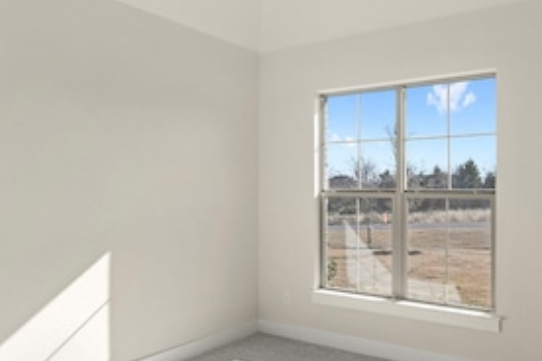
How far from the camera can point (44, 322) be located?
3.04m

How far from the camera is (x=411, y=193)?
13.5 ft

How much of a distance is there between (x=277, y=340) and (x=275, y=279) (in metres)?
0.55

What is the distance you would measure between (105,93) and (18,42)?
616 mm

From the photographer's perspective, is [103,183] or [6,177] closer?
[6,177]

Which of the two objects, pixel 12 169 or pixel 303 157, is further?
pixel 303 157

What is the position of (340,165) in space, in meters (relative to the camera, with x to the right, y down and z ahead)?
(0.63, -0.11, 4.55)

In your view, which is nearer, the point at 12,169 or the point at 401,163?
the point at 12,169

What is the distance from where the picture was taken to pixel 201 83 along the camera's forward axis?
4.24 m

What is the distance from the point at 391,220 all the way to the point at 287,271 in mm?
1071

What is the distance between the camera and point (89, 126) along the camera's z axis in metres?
3.35

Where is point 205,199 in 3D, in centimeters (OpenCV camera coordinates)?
(-55, 17, 425)

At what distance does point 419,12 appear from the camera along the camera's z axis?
3.93 meters

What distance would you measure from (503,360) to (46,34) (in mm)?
3687

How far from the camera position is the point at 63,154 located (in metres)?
3.20

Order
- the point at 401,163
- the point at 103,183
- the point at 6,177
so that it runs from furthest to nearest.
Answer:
the point at 401,163 → the point at 103,183 → the point at 6,177

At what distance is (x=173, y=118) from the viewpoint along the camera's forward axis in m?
3.98

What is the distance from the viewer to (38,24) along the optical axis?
10.1 ft

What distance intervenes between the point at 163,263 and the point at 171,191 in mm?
563

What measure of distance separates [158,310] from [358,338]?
1670 millimetres

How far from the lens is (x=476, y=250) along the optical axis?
3.75 meters

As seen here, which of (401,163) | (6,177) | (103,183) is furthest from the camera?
(401,163)

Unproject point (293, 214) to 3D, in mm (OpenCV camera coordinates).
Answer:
(209, 331, 4619)
